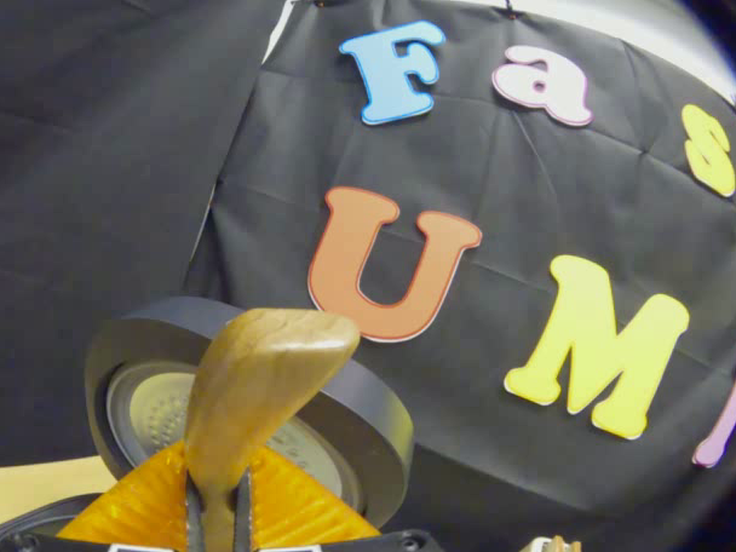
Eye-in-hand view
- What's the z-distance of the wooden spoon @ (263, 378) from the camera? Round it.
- 8 cm
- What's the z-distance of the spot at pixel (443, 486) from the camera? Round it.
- 63 cm
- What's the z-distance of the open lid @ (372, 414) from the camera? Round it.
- 15 cm
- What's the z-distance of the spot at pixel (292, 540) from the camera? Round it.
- 8 cm
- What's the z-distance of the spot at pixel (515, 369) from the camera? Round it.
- 67 cm
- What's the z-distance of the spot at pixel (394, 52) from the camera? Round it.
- 78 cm
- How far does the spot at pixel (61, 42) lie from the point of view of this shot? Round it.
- 53 cm
